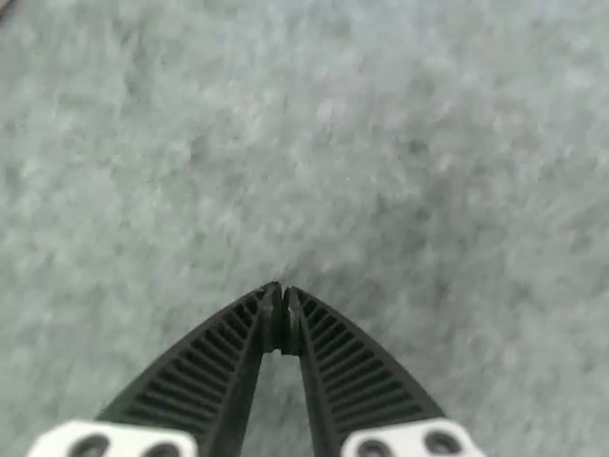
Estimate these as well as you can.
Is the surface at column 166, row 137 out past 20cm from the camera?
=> No
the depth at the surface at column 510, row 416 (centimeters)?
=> 15.9cm
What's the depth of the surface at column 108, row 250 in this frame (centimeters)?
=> 13.7cm
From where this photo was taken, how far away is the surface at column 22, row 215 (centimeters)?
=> 13.3cm
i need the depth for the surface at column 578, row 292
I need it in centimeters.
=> 17.5cm
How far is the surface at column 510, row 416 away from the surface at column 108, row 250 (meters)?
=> 0.152m
